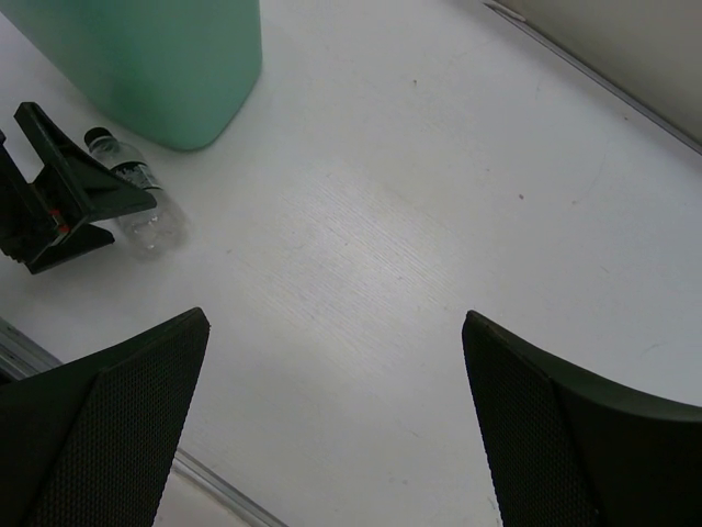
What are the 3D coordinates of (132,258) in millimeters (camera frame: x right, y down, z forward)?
(-252, -13, 490)

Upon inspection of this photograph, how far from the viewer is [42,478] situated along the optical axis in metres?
0.072

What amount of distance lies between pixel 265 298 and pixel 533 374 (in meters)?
0.430

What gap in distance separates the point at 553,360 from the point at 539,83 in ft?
1.968

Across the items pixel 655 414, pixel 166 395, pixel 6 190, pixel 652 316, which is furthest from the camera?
pixel 652 316

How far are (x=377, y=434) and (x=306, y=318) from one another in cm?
15.3

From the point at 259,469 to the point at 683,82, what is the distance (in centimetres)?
70.9

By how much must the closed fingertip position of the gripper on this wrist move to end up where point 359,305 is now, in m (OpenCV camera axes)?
(0.016, 0.025, 0.359)

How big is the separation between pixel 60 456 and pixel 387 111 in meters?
0.545

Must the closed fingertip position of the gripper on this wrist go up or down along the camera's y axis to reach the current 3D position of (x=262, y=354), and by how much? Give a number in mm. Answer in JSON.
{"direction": "down", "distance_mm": 78}

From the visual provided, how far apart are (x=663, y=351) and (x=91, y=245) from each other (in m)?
0.682

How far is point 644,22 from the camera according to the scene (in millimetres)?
524

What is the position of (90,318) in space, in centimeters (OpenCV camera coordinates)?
(-29.0, 5.4, 47.4)

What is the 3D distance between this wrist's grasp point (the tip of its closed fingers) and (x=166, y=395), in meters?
0.058

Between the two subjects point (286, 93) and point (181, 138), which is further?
point (286, 93)

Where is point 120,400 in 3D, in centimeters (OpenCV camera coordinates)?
(-5.2, 2.9, 9.5)

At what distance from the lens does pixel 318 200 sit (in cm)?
52.6

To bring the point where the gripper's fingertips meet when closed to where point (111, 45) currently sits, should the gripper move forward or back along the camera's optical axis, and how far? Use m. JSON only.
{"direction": "forward", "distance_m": 0.166}

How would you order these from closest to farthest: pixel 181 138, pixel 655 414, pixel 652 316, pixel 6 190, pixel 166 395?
pixel 655 414, pixel 166 395, pixel 6 190, pixel 181 138, pixel 652 316

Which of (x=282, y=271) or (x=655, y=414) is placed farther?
(x=282, y=271)

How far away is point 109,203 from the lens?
36.1cm

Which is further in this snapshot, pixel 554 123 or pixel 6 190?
pixel 554 123

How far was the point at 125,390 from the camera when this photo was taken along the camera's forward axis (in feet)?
0.320

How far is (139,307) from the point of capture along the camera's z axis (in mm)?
482

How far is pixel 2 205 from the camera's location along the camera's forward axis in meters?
0.336

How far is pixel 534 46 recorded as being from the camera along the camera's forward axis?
59.7cm

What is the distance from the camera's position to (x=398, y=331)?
0.508 meters
